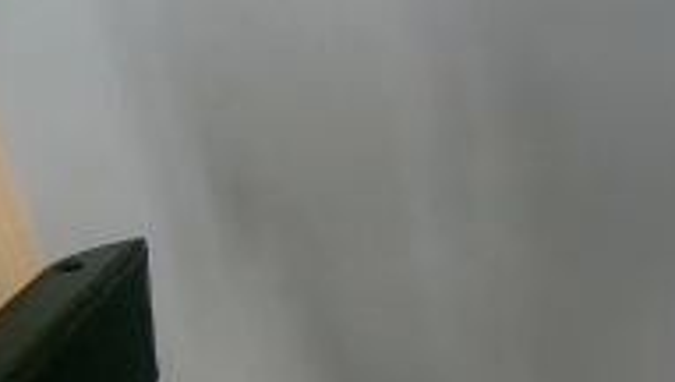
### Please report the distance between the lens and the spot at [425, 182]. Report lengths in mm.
141

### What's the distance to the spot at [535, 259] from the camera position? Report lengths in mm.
145

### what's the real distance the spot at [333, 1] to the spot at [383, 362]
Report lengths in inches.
2.7

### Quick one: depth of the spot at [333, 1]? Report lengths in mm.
134

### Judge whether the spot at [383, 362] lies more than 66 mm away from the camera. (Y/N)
Y

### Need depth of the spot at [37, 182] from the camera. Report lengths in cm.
13.8

